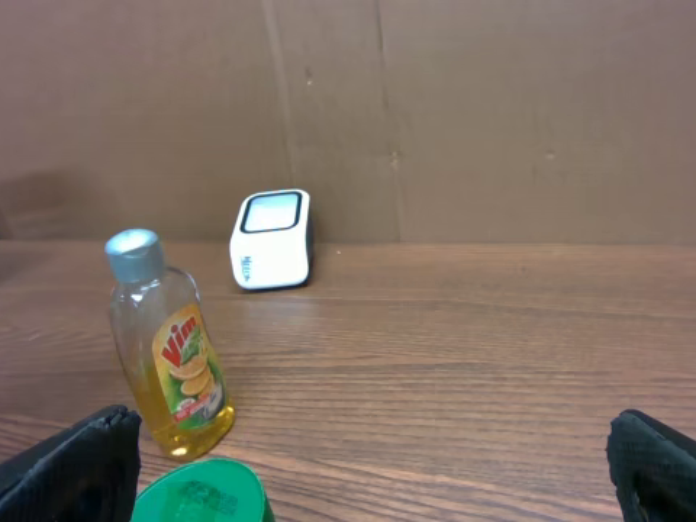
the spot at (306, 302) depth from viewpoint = 0.533 metres
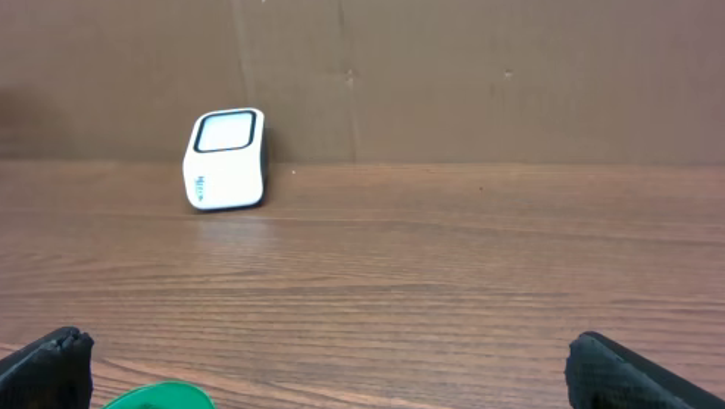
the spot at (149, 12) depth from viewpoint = 0.618 metres
